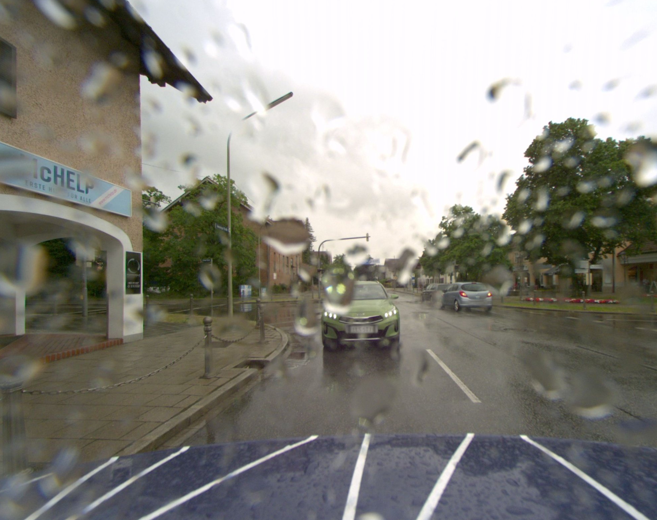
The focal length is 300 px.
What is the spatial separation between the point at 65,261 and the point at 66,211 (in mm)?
34221

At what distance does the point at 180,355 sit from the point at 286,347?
2.26 meters

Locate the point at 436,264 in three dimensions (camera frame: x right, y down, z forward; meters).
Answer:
(20.69, 0.93, 55.05)

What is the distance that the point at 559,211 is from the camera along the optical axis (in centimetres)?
1835

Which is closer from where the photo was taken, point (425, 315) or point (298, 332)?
point (298, 332)

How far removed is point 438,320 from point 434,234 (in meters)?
45.1

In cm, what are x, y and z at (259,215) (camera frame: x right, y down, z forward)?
(-896, -589, 4357)

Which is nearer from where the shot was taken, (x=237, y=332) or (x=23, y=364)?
(x=23, y=364)

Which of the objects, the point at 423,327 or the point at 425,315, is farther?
the point at 425,315

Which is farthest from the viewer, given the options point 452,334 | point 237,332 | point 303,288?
point 303,288

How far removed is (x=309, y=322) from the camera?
1218 cm

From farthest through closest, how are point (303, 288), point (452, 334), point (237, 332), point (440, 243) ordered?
point (440, 243), point (303, 288), point (237, 332), point (452, 334)

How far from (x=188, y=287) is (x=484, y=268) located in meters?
33.8

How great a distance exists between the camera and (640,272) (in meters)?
26.4

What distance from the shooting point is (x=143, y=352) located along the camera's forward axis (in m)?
7.08

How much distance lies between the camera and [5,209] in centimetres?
544

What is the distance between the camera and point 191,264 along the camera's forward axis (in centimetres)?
3235

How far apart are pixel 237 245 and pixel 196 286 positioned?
18.9ft

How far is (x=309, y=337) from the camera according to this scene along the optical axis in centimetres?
904

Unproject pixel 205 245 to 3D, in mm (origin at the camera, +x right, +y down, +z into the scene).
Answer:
(-11986, -1343, 32676)

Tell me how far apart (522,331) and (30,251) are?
1360 centimetres

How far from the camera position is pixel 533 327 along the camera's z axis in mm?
9148

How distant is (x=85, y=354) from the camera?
6.48 metres
